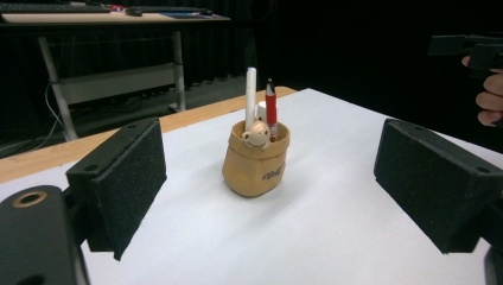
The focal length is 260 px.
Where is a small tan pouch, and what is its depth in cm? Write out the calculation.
Position in the image: (254, 165)
Opposite edges: (227, 153), (284, 163)
Size in pixels = √((284 - 227)² + (163 - 153)²) = 58 px
Physical size ≈ 7.4 cm
Distance from the camera = focal length · physical size / size in pixels = 260 · 7.4 / 58 = 33.2 cm
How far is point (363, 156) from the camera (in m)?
0.437
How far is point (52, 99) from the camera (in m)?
1.570
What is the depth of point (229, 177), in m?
0.326
